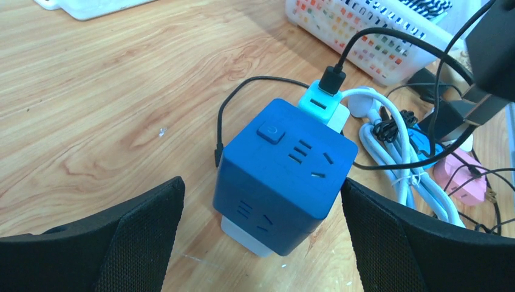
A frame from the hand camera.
* **the black plug at (333, 77) forward separation from fingertips along the gripper's pointing direction:** 79 mm.
* **end effector tip to the blue socket block at (286, 160) distance:** 26 mm.
* **sideways offset of the black plug at (333, 77) from fingertips:** Right 51 mm.
